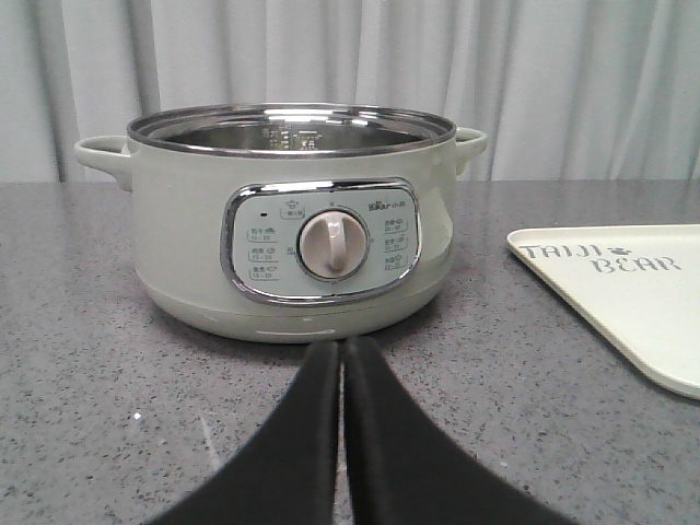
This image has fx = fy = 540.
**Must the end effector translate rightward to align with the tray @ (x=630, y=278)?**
Yes.

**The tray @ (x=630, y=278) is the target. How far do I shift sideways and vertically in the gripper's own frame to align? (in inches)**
Right: 9.9 inches, down: 5.0 inches.

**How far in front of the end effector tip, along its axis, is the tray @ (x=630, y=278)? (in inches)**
~12.2 inches.

